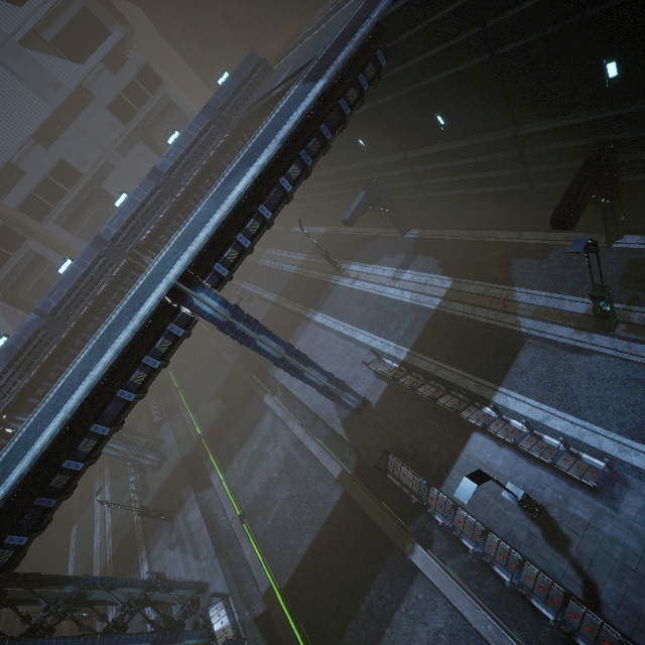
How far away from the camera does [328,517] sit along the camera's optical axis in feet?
55.9

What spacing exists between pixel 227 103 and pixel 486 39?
1860cm

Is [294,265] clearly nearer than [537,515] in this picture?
No

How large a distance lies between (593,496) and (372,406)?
9.45 metres

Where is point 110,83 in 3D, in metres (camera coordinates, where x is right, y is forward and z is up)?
(-25.45, 38.69, 28.71)

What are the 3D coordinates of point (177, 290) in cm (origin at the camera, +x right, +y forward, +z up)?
(-492, 1098, 108)

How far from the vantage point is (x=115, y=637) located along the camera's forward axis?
13.0m

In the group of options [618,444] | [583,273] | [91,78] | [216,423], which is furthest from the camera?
[91,78]

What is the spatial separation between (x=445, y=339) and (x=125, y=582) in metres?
19.7

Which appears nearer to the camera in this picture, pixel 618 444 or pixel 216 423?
pixel 618 444

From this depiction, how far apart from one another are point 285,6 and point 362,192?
82.2 feet

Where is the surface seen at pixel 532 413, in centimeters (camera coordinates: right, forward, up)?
(831, 1275, -361)

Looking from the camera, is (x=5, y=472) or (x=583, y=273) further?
(x=583, y=273)

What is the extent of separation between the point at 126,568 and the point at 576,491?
95.2 ft

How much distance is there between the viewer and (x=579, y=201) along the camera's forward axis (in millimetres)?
10859

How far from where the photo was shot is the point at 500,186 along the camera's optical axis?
16000 millimetres

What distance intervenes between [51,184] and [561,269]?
167 ft

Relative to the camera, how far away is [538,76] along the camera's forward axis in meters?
11.2

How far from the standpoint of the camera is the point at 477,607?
11.1m

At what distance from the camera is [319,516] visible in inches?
683

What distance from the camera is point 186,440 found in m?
29.1

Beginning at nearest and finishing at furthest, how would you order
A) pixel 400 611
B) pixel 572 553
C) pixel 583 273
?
1. pixel 572 553
2. pixel 400 611
3. pixel 583 273

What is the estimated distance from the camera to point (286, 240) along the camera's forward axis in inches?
1459
